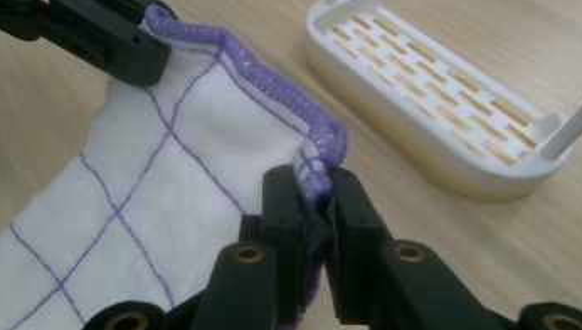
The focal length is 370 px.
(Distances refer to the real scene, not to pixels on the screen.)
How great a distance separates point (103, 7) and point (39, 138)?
13.0 centimetres

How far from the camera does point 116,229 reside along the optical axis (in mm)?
150

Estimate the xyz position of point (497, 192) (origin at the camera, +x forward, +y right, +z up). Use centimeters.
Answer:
(18.2, 10.0, -1.4)

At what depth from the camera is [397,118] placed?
199mm

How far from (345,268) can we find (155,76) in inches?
3.74

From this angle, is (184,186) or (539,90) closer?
(184,186)

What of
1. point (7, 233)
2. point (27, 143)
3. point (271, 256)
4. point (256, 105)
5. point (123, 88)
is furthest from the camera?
point (27, 143)

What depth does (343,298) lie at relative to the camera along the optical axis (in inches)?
3.00

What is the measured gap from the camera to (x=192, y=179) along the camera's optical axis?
12.2 centimetres

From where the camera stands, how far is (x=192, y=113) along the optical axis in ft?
0.41

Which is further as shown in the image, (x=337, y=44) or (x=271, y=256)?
(x=337, y=44)

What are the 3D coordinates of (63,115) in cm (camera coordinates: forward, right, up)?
(22.9, -14.8, 3.2)

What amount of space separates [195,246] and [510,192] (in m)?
0.15

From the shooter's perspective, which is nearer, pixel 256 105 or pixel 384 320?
pixel 384 320

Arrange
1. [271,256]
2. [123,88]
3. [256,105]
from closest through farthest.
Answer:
[271,256]
[256,105]
[123,88]

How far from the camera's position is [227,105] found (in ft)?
0.38

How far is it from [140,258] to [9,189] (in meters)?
0.13

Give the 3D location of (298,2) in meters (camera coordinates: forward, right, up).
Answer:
(0.285, 0.005, 0.126)

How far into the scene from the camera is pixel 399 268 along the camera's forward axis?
2.55 inches

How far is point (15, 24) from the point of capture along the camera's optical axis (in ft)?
0.37

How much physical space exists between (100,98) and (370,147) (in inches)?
6.98

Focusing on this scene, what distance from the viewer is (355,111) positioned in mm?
224

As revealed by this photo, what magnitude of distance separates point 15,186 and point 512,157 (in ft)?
0.89
